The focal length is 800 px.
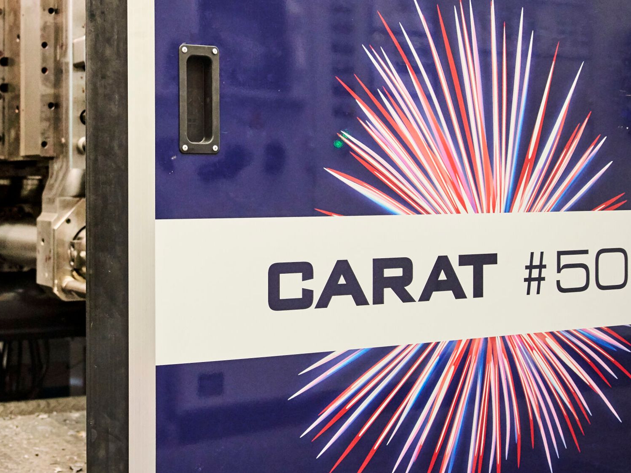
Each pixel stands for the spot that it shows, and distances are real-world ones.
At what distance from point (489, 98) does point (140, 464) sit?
840mm

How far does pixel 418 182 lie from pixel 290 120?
247 mm

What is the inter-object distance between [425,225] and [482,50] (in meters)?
0.33

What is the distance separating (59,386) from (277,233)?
12.9 ft

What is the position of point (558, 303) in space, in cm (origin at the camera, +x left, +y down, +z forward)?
(-45, 13, 149)

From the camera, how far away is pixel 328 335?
4.26ft

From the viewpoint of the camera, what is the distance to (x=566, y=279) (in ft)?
4.92

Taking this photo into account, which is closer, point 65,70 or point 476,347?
point 476,347

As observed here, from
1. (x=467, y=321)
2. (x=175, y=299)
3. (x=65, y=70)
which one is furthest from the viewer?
(x=65, y=70)

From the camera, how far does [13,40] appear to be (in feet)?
8.61

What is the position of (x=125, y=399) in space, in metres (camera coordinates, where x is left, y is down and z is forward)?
(0.28, 0.24, 1.17)

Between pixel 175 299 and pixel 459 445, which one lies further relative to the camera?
pixel 459 445

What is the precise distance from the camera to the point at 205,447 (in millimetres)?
1221

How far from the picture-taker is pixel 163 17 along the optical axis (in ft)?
3.85

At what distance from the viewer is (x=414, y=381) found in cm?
137

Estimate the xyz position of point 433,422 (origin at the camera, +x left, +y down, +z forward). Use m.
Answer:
(-0.21, 0.32, 1.39)

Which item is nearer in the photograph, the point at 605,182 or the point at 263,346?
the point at 263,346

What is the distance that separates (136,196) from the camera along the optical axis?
116 centimetres

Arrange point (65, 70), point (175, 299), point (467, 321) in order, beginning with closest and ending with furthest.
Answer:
point (175, 299)
point (467, 321)
point (65, 70)

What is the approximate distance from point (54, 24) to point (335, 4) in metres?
1.39

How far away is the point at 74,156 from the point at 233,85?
1059mm

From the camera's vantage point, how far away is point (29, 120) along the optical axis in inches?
95.1

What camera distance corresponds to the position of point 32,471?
1886 mm
